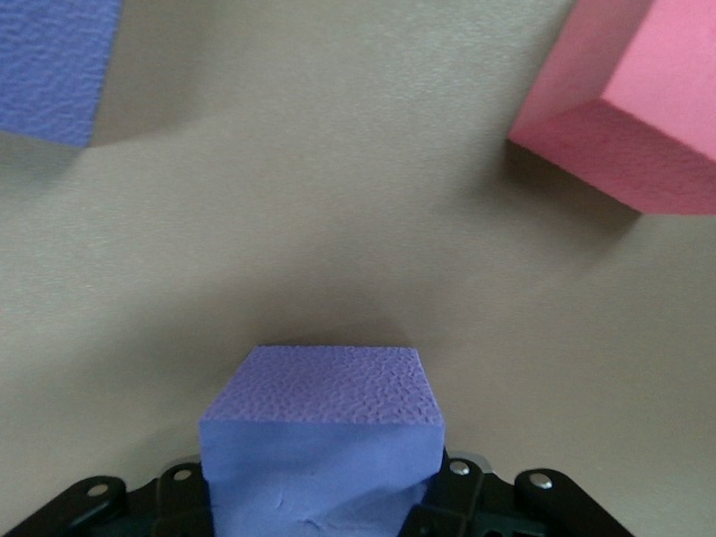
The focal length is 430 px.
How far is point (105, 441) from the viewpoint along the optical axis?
16.8 centimetres

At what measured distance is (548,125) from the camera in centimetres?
12.7

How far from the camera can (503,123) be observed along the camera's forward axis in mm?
153

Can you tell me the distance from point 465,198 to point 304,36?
7.9cm

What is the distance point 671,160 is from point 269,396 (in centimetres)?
12.1

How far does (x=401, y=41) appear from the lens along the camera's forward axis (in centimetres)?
14.8

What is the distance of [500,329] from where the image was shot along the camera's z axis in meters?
0.164

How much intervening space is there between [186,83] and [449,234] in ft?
0.350

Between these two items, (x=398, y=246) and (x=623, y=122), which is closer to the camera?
(x=623, y=122)

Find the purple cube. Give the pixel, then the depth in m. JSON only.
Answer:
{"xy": [322, 434], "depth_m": 0.103}

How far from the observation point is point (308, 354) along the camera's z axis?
0.488 feet

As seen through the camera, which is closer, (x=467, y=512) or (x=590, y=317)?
(x=467, y=512)

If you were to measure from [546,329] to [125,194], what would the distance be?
0.163 m

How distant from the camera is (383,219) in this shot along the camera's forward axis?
15.7 cm

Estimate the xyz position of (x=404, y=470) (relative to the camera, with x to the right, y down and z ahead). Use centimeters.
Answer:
(1.1, 4.8, 10.4)

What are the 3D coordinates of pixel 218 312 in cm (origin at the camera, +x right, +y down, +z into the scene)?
(-5.3, 1.6, 16.1)

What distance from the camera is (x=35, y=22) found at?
0.373 feet
